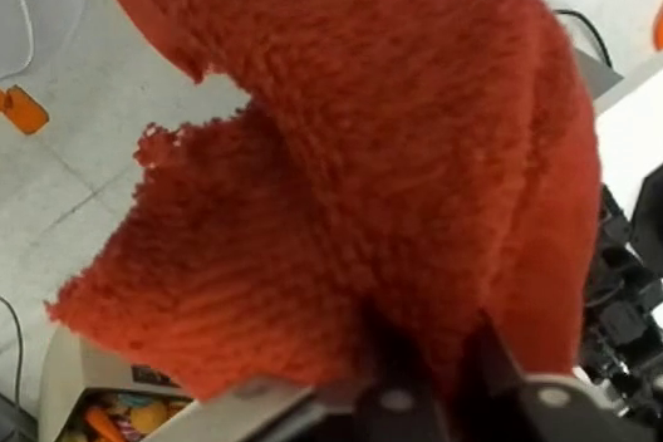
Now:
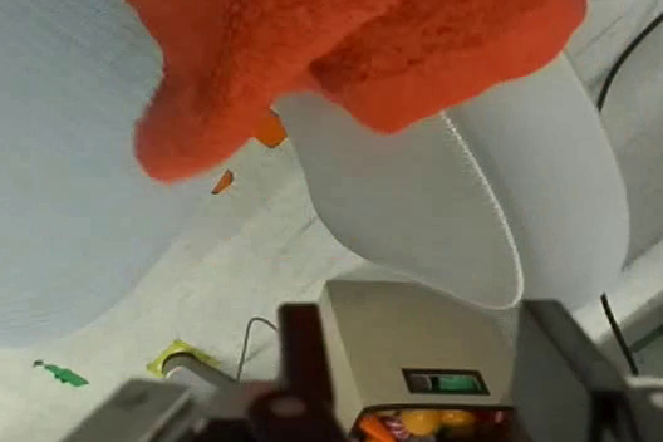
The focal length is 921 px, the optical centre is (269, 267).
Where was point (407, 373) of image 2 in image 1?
[135, 367]
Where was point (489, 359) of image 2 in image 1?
hidden
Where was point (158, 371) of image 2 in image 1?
out of view
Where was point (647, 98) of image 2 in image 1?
hidden
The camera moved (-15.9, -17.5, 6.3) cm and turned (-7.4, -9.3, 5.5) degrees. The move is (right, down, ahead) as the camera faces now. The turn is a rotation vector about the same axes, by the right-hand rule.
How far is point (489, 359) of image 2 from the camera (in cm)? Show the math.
Same point in image 1: hidden, so can't triangulate
Estimated depth ≈ 134.2 cm
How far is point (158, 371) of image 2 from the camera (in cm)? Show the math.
Same point in image 1: out of view, so can't triangulate
Estimated depth ≈ 149.9 cm
